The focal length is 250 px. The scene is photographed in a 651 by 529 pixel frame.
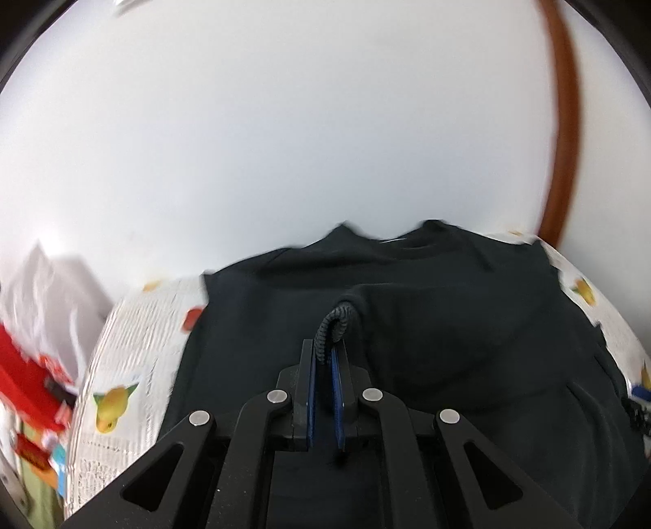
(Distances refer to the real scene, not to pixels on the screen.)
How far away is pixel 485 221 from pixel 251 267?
44.4 centimetres

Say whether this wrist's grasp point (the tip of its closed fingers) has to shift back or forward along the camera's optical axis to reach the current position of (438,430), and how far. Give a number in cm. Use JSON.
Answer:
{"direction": "back", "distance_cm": 7.2}

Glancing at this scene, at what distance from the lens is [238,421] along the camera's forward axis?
0.205ft

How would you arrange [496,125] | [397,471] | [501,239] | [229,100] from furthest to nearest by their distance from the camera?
[501,239]
[496,125]
[229,100]
[397,471]

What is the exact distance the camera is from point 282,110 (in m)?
0.261

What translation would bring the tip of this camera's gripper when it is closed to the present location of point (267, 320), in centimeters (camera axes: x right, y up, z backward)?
(-5.7, -0.8, -12.7)

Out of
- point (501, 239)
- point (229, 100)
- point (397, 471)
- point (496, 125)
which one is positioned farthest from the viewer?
point (501, 239)

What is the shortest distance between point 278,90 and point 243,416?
0.332 m

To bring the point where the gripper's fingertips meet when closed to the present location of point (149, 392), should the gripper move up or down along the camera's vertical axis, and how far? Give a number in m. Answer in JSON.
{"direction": "down", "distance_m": 0.089}

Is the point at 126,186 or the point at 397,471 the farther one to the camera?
the point at 126,186

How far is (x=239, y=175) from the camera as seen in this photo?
302mm

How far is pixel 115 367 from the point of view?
0.750 feet

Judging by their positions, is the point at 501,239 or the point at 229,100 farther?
the point at 501,239

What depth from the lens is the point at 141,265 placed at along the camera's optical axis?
0.346 m

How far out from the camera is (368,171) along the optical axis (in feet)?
1.082

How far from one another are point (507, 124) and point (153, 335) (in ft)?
2.219

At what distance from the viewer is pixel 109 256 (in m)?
0.319

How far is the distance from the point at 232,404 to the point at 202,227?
25.7 centimetres

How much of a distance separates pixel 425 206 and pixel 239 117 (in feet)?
1.025

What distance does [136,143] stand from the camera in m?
0.233

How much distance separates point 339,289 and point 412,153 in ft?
0.762

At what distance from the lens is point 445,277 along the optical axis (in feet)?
1.041

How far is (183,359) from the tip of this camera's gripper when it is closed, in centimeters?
18.0

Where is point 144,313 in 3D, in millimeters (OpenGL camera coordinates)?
(-269, -50, -309)

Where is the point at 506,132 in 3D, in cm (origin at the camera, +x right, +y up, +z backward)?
(34.3, 27.5, -30.7)

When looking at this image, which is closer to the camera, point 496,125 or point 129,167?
point 129,167

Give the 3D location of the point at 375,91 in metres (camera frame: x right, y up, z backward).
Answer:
(0.072, 0.253, -0.260)
